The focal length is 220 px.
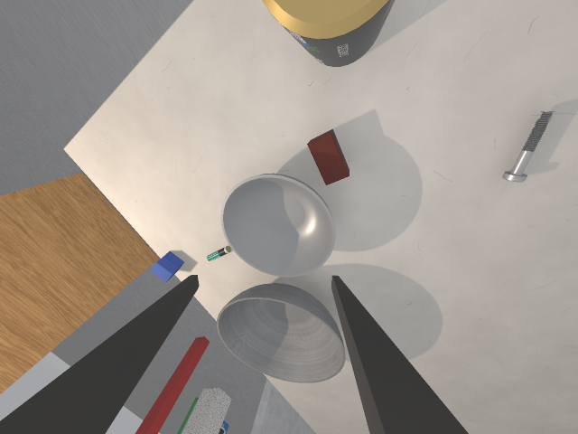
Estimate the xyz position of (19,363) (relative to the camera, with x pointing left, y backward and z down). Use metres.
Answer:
(1.044, -0.850, 0.565)

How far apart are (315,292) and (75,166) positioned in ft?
5.236

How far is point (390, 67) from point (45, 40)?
148.5 centimetres

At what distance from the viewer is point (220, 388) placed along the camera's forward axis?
7.263ft

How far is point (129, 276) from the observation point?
4.165 feet

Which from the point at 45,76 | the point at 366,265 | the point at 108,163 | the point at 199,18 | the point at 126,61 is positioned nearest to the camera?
the point at 199,18

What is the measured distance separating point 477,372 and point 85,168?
66.2 cm

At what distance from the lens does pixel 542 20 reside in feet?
0.504

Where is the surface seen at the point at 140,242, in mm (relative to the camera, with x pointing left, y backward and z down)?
(937, -1384, 162)

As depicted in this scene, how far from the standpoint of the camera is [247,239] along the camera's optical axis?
0.279m

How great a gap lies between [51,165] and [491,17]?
74.93 inches

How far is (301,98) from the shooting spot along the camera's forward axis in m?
0.213

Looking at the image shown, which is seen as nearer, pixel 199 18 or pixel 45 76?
pixel 199 18

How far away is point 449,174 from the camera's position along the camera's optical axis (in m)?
0.214

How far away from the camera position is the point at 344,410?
484mm

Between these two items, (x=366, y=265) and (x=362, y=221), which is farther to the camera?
(x=366, y=265)

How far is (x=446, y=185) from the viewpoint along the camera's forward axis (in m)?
0.219
